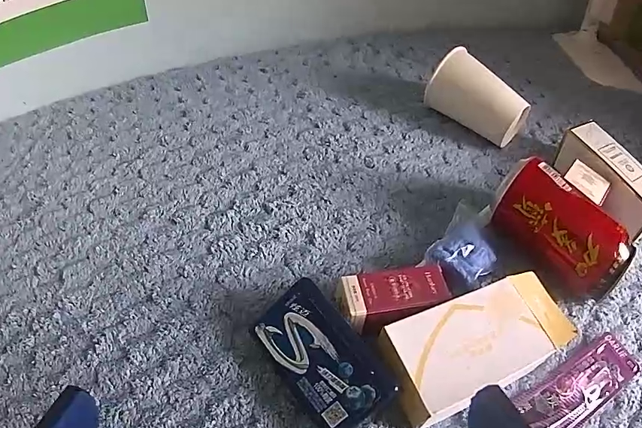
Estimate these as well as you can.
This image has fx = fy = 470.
Verify: width of the dark blue gum box > 3 centimeters? (Y/N) Y
Compare the dark blue gum box with the white paper cup: which one is closer to the camera? the dark blue gum box
